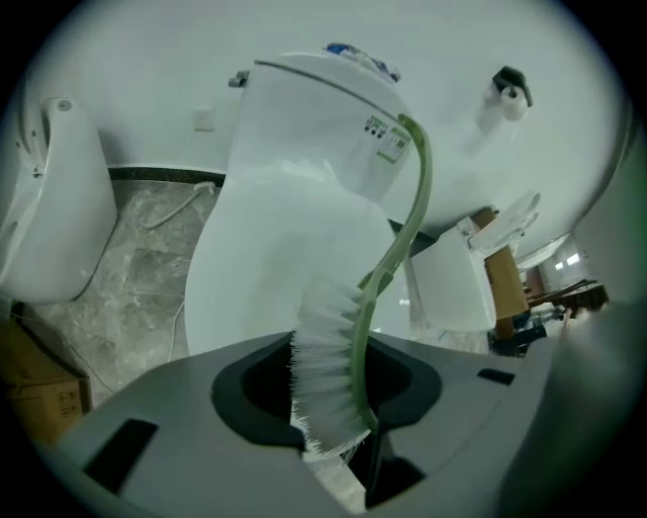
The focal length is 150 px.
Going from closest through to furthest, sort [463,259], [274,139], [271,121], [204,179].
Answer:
[271,121] → [274,139] → [204,179] → [463,259]

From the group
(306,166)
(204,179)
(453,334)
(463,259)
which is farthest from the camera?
(453,334)

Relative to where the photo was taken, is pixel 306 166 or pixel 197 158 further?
pixel 197 158

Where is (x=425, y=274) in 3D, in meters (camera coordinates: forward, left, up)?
(0.940, -0.707, -0.117)

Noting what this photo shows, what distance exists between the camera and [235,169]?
0.860ft

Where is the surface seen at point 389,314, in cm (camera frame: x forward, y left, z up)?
(23.4, -11.1, -9.4)

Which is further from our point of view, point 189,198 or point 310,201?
point 189,198

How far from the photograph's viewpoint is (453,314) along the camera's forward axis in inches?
29.30

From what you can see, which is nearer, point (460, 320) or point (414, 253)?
point (460, 320)

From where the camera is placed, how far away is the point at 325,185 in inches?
12.63

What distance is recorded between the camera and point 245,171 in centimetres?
26.5

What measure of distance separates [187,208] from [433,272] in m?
1.422

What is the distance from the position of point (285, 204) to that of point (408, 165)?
0.700 m

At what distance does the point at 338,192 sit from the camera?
334mm

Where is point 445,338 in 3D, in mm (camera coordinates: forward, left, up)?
(939, -973, -643)

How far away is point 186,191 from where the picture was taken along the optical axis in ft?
1.812

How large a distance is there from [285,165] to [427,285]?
3.532 ft

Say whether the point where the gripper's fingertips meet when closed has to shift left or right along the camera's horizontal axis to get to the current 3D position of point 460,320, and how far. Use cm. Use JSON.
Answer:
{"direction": "right", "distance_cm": 82.7}

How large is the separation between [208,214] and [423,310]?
138.2cm

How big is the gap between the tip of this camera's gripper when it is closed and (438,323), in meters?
1.132

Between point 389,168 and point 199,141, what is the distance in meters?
0.729

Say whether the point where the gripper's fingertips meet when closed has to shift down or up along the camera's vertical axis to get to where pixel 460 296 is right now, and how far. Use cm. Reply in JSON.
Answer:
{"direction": "down", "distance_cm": 17.7}

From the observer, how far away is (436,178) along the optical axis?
67.4 cm

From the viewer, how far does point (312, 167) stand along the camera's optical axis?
1.032 ft

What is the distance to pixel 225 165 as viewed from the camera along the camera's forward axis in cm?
56.3

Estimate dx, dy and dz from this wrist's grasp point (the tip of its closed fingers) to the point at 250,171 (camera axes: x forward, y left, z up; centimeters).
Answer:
(15.7, 15.5, 22.8)

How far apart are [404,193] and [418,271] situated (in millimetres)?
558
